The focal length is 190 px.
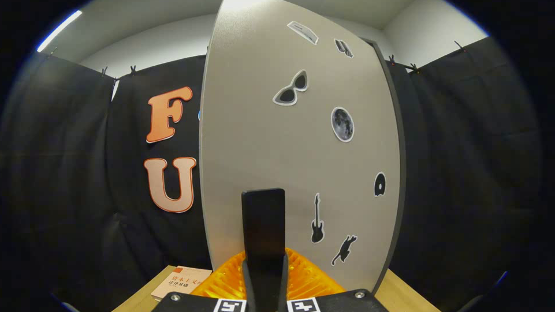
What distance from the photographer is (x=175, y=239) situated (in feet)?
2.275

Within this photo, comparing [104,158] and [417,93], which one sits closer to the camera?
[104,158]

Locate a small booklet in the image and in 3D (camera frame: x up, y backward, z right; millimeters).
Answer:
[180,282], at (-486, -437, -326)

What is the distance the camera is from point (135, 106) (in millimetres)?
779

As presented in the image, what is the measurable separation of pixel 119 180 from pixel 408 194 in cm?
148.0

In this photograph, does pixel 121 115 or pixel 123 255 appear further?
pixel 121 115

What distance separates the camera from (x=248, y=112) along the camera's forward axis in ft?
0.504

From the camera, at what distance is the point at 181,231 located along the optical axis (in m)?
0.694

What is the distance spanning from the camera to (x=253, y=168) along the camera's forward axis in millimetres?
151

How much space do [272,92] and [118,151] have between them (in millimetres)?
989

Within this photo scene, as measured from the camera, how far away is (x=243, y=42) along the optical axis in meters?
0.158

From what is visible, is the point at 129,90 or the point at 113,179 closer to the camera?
the point at 113,179

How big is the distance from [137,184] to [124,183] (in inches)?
3.56

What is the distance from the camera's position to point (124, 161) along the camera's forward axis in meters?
0.727

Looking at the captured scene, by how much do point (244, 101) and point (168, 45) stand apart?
4.850ft

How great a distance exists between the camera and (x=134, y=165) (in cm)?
72.9

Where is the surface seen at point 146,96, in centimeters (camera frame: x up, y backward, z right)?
(39.1, -79.1, -68.7)

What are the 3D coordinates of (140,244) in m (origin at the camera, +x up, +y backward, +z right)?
(-0.505, -0.669, -0.700)
